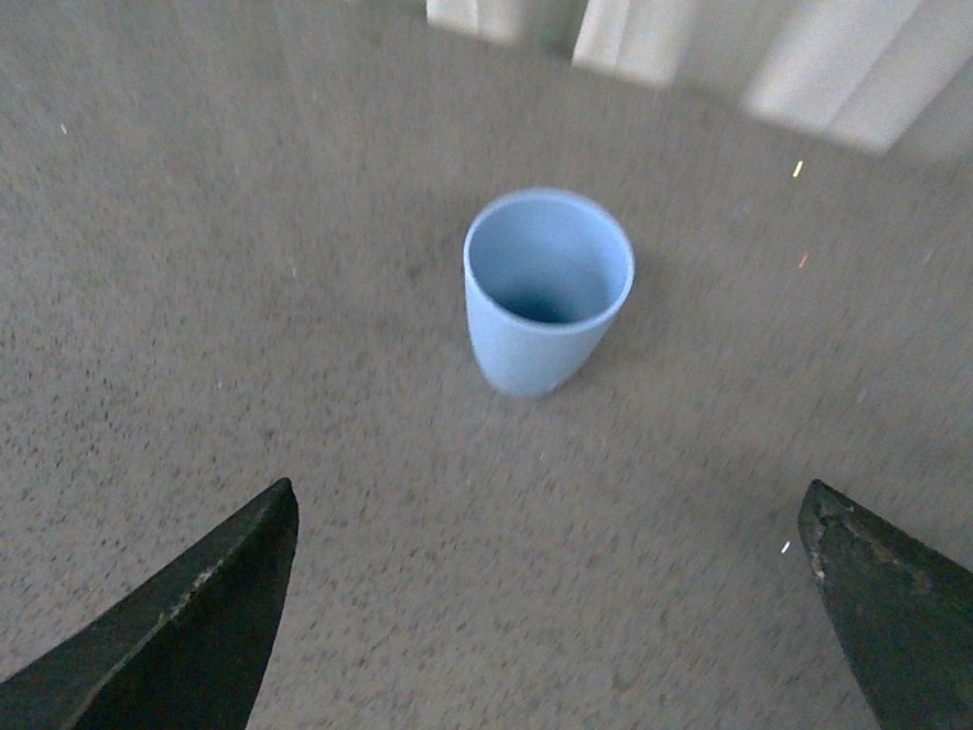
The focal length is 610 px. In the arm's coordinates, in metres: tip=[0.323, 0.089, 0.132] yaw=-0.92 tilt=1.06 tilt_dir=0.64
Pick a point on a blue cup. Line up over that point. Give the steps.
Blue cup: pixel (549, 262)
Where the gripper would land: (482, 653)
Gap right in the picture ≈ 0.031 m
Gap up in the picture ≈ 0.189 m
Picture right, in the arm's axes = (cos(yaw), sin(yaw)) = (cos(-0.92), sin(-0.92)) = (0.606, -0.796)
Picture up, in the arm's axes = (-sin(yaw), cos(yaw)) = (0.796, 0.606)
Move = gap right × picture right + gap up × picture up = 0.031 × (0.606, -0.796) + 0.189 × (0.796, 0.606) = (0.169, 0.090) m
Goal = tip + move = (0.323, 0.089) + (0.169, 0.090) = (0.492, 0.179) m
Distance to move = √(0.169² + 0.090²) = 0.191 m
Lined up to begin with (within 0.02 m)? 0.191 ≥ 0.02, so no
